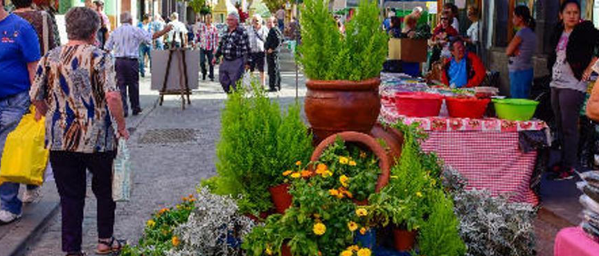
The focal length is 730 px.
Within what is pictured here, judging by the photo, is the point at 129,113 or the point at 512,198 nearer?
the point at 512,198

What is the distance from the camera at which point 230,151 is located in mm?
4383

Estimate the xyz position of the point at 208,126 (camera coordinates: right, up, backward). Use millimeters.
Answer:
(-1508, 27, -12227)

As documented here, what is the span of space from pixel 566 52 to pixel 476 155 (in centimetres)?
194

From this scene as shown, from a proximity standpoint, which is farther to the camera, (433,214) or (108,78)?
(108,78)

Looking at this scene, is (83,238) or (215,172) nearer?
(83,238)

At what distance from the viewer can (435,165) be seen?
514 cm

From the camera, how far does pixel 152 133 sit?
453 inches

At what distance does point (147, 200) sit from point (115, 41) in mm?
6611

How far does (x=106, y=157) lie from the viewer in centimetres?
521

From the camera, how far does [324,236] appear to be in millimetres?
4055

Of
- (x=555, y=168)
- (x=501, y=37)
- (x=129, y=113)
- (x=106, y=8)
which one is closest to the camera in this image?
(x=555, y=168)

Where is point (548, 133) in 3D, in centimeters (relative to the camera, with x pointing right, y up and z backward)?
(227, -5, -659)

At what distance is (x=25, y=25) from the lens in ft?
20.3

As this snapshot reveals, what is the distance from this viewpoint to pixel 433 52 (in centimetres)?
1430

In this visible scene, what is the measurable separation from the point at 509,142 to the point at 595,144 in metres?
2.28

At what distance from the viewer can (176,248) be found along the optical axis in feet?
15.3

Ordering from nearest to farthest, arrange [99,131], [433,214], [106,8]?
[433,214]
[99,131]
[106,8]

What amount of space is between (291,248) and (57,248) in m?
2.61

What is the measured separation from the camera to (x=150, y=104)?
50.9ft

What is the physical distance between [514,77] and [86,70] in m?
7.63

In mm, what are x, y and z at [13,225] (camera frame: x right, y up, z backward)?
(-2396, -818, -6262)

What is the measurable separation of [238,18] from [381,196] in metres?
11.4
